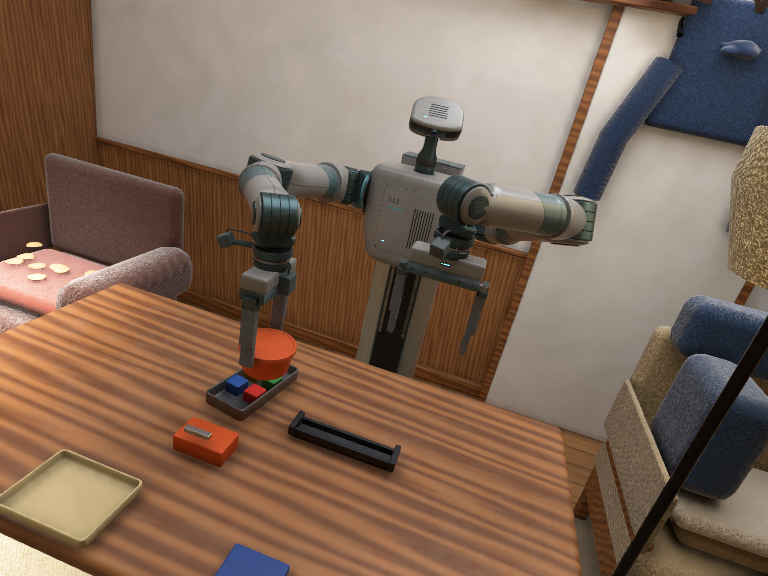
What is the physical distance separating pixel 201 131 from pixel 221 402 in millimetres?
2043

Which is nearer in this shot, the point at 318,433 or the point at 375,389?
the point at 318,433

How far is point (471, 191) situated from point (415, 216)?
0.679m

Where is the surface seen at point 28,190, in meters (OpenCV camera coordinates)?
(-1.856, -0.509, 2.418)

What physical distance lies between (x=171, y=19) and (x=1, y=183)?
117.3 centimetres

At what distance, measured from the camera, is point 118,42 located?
2488 millimetres

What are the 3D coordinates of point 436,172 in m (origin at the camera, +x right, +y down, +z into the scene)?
(0.166, -0.366, 1.467)

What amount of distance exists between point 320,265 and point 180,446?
1833 mm

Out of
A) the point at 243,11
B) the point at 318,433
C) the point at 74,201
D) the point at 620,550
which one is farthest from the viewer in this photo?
the point at 243,11

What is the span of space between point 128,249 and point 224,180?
708mm

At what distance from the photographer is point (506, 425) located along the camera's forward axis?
110.7 centimetres

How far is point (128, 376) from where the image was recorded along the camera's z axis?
99.9 centimetres

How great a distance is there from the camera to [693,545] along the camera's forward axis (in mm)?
1319

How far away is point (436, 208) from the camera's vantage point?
136.9 cm

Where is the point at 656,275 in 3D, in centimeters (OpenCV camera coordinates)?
(125.0, -5.7, 212.5)

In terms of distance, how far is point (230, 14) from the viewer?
2.282 metres

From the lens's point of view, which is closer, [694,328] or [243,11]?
[694,328]

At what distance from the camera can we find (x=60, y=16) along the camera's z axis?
2.319 meters

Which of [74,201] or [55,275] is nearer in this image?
[55,275]

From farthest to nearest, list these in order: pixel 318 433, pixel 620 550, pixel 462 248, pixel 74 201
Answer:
pixel 74 201, pixel 620 550, pixel 318 433, pixel 462 248

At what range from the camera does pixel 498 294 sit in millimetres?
2404

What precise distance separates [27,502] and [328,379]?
0.600 meters

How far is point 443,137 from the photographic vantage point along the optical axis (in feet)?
4.302
